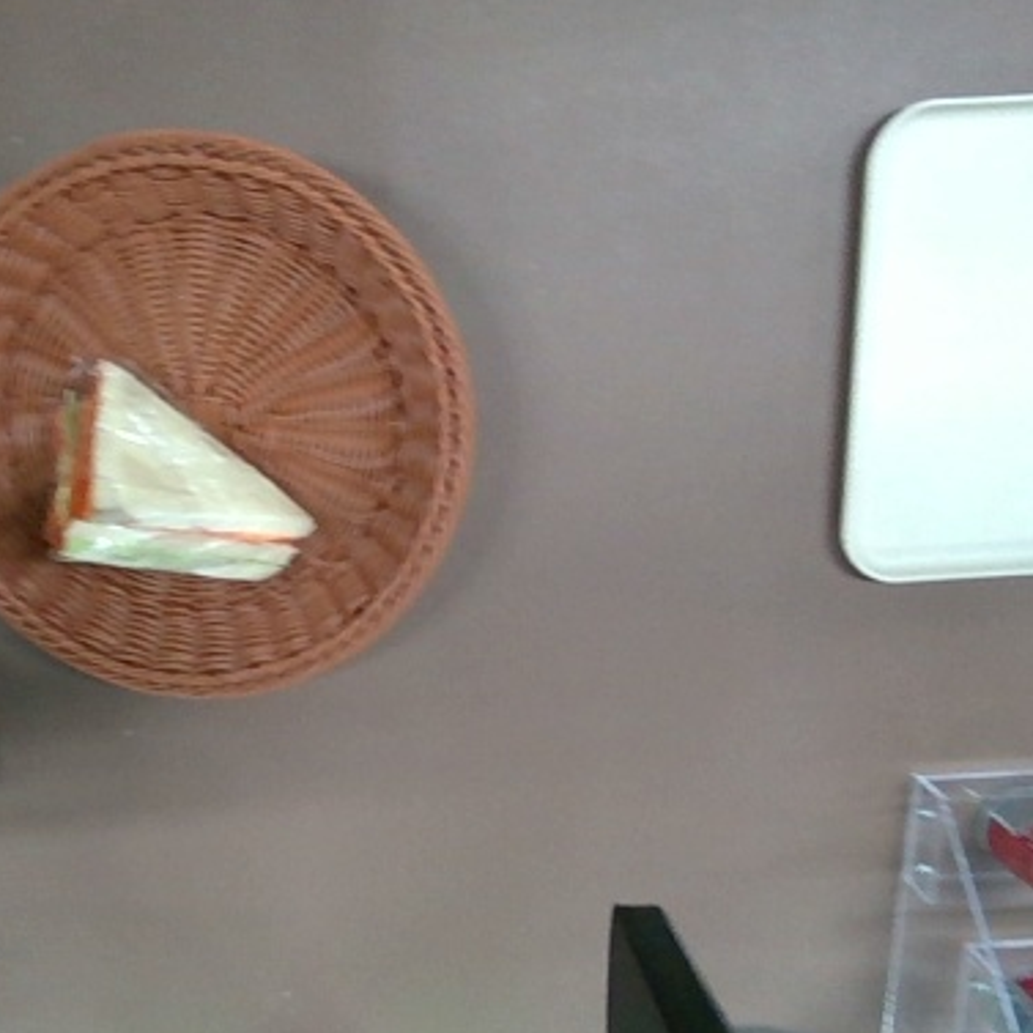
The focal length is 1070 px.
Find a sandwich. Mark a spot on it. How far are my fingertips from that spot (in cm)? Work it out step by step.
Where the fingertips would meet: pixel (306, 919), depth ≈ 16.3 cm
Sandwich: pixel (157, 491), depth ≈ 51.3 cm
Ahead = object depth - fingertip depth = 51.3 - 16.3 = 35.0 cm
Right of the fingertips ≈ -9.8 cm
Down from the fingertips ≈ -9.4 cm
Straight-line distance = sqrt(ahead^2 + right^2 + down^2) = sqrt(35.0^2 + (-9.8)^2 + (-9.4)^2) = 37.5 cm
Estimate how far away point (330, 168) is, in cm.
56.8
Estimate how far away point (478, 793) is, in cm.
67.4
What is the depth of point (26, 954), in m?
0.704
